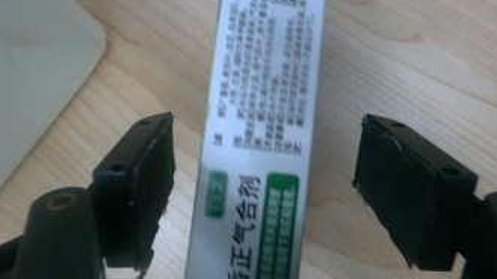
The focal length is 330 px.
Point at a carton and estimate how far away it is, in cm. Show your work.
Position in the image: (269, 55)
Edges: (207, 116), (312, 128)
Apparent size = √((312 - 207)² + (128 - 116)²) = 106 px
True size ≈ 2.7 cm
Distance = focal length · true size / apparent size = 330 · 2.7 / 106 = 8.4 cm
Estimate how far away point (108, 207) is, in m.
0.07
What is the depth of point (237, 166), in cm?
8.1
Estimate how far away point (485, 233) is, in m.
0.06
